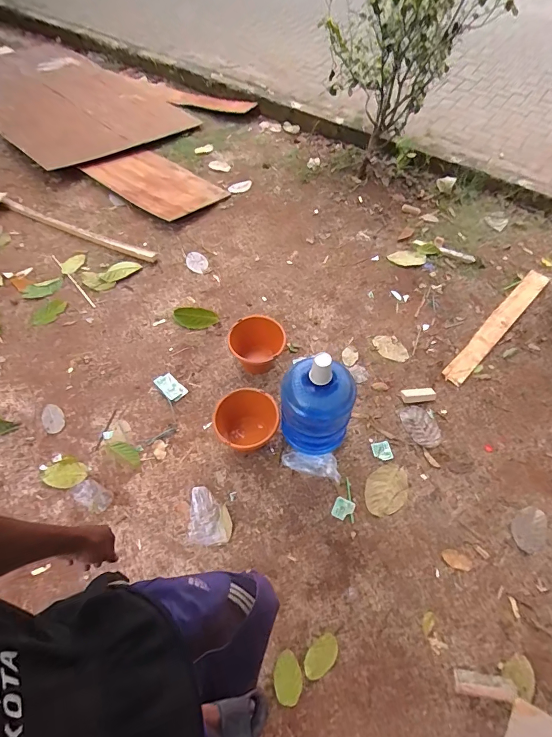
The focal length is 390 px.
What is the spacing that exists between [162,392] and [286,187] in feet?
4.986

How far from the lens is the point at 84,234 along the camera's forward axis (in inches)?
84.82

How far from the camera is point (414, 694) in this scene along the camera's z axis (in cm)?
114.1

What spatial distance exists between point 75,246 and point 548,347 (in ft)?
7.869

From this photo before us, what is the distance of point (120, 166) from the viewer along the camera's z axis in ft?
7.913

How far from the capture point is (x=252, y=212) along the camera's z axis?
7.522 feet

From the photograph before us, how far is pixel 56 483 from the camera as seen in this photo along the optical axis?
150.1 centimetres

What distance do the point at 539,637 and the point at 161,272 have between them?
2078 mm

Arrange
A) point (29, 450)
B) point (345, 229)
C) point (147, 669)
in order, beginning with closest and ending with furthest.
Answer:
point (147, 669)
point (29, 450)
point (345, 229)

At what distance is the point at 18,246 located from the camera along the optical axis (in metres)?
2.212

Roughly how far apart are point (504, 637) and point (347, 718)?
528 millimetres

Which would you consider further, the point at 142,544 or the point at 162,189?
the point at 162,189

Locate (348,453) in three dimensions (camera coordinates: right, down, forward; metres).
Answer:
(0.283, 0.330, 1.524)

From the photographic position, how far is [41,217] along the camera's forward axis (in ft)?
7.416

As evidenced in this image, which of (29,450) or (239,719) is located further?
(29,450)

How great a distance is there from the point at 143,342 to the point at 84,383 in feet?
1.005

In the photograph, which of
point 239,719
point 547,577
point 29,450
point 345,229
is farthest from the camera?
point 345,229

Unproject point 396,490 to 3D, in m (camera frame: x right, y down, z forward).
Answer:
(0.445, 0.449, 1.446)

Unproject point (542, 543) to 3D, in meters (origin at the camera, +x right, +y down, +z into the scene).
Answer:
(0.901, 0.589, 1.319)

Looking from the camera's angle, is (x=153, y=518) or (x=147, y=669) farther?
(x=153, y=518)

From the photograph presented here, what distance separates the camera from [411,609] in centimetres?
125.0

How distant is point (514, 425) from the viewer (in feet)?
5.122

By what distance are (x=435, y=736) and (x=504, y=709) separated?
0.670ft
